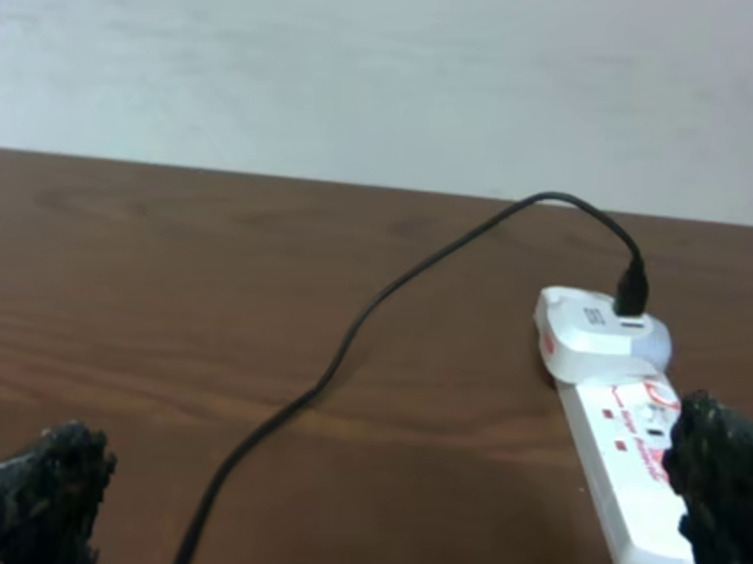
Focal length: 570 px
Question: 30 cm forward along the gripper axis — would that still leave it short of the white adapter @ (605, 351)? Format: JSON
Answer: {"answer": false}

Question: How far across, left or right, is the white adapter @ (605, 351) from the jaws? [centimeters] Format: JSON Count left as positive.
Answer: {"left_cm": -13.3}

